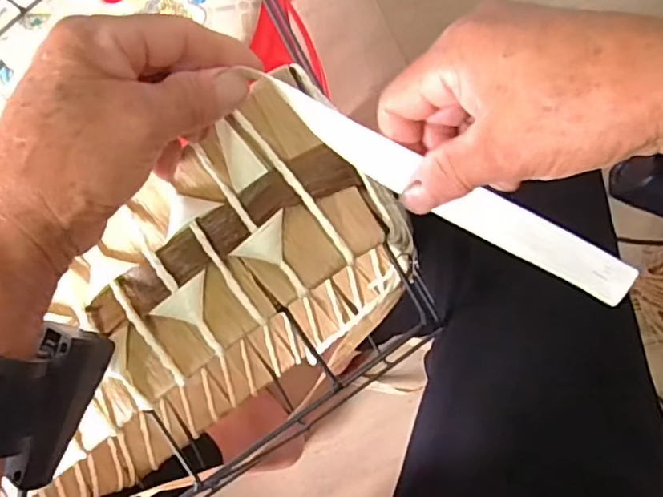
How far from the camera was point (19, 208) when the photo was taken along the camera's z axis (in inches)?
8.29

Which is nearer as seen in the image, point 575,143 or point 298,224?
point 575,143

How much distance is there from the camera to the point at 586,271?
0.28 meters

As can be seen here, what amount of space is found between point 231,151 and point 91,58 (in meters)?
0.09

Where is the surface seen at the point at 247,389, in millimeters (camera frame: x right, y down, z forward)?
(-72, 121, 514)

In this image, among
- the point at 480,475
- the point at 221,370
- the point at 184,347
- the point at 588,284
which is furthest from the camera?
the point at 221,370

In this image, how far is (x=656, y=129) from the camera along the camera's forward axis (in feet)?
0.65

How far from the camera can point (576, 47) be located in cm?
20.0

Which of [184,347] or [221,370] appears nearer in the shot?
[184,347]

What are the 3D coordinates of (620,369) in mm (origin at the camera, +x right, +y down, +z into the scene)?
(186, 78, 385)

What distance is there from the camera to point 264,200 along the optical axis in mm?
299

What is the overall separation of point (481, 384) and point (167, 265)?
211mm

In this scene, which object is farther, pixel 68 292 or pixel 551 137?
pixel 68 292

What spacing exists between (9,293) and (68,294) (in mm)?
97

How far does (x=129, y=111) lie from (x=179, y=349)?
13.5cm

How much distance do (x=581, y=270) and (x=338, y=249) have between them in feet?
0.38

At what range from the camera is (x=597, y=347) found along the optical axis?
381mm

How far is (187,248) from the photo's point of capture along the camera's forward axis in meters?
0.30

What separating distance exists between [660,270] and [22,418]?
70.3cm

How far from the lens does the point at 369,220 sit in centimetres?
29.8

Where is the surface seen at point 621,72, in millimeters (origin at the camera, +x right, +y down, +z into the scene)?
(95, -57, 195)

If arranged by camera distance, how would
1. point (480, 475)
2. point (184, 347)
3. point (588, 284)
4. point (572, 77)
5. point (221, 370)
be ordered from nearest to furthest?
point (572, 77)
point (588, 284)
point (184, 347)
point (480, 475)
point (221, 370)

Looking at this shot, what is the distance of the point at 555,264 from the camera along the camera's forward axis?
11.06 inches
